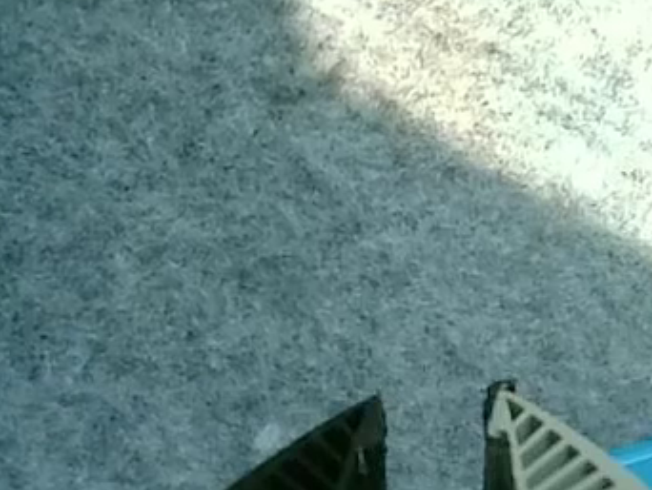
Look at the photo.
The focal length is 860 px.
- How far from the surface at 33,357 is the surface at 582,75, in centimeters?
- 12.6 centimeters
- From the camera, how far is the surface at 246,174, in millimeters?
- 180 millimeters
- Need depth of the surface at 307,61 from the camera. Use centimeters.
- 18.1 centimeters
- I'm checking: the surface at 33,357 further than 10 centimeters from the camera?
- yes
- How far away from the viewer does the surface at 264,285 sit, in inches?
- 7.0 inches
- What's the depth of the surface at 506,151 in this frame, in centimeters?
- 17.8 centimeters
